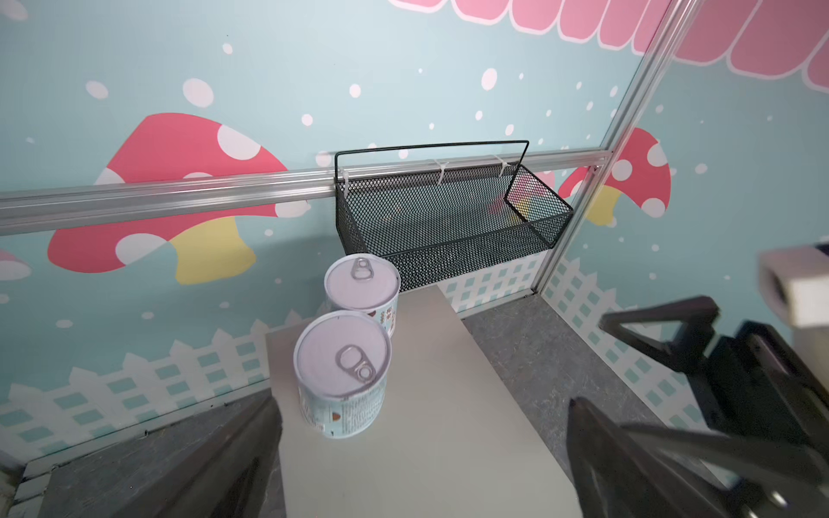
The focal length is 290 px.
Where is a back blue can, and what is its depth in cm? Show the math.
Location: (361, 285)
Endpoints: (329, 267), (397, 302)
Size in pixels = sqrt((397 - 329)^2 + (302 - 267)^2) = 76 px
True size ≈ 7.8 cm
Depth = focal length * true size / size in pixels = 290 * 7.8 / 76 = 29.8 cm
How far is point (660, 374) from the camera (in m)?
0.71
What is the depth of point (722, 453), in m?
0.15
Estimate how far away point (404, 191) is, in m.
0.51
